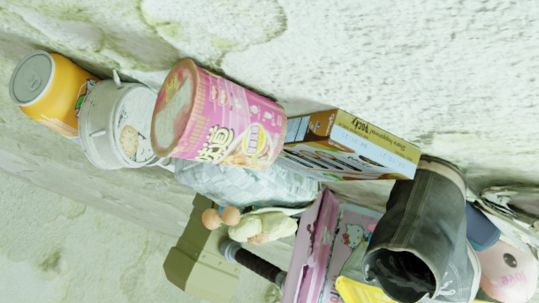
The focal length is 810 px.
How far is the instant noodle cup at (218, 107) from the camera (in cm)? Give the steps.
Opposite edges: (154, 105), (286, 123)
True size across the line of sight ≈ 13.0 cm
Apparent size = √((286 - 154)² + (123 - 105)²) = 133 px
Distance from the camera = focal length × true size / apparent size = 810 × 13.0 / 133 = 79.2 cm
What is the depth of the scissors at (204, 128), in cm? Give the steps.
Opposite edges: (151, 123), (273, 123)
True size across the line of sight ≈ 13.3 cm
Apparent size = 273 - 151 = 122 px
Distance from the camera = focal length × true size / apparent size = 810 × 13.3 / 122 = 88.3 cm
